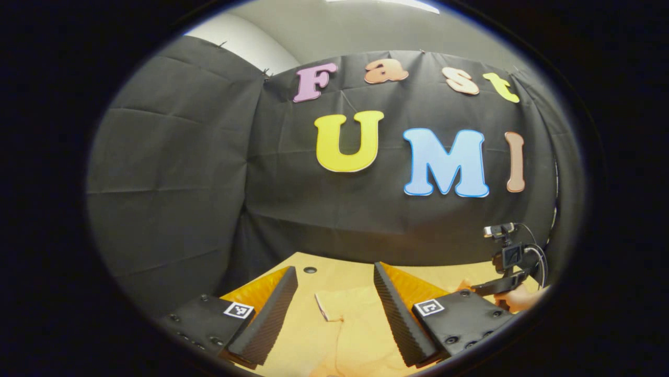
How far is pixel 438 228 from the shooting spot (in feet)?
1.27

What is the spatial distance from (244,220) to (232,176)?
20.1cm

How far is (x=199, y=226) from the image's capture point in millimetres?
432

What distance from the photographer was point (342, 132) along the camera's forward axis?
46.3 centimetres

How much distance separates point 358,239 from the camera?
45.8 centimetres

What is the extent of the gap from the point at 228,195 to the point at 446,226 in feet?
2.43

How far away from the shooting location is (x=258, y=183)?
0.56m

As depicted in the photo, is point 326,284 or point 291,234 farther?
point 291,234

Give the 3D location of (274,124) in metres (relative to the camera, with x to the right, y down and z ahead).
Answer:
(-0.221, -0.285, 0.541)

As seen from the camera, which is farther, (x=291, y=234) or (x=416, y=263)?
(x=291, y=234)

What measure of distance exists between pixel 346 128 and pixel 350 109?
7.9cm

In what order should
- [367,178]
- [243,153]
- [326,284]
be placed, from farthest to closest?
[243,153], [367,178], [326,284]

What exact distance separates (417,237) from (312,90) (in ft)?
2.12

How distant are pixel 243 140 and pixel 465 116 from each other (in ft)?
2.60

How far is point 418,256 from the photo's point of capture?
0.41m

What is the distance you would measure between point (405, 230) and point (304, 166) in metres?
0.36

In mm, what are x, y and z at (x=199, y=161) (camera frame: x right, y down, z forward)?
(-453, -120, 416)

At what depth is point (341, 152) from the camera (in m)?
0.46

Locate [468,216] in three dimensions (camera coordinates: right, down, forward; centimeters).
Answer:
(37.5, 7.4, 35.6)

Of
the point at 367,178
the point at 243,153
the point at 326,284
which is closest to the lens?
the point at 326,284

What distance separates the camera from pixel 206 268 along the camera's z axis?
0.44m

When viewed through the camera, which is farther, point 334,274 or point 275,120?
point 275,120

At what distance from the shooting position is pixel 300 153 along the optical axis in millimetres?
504
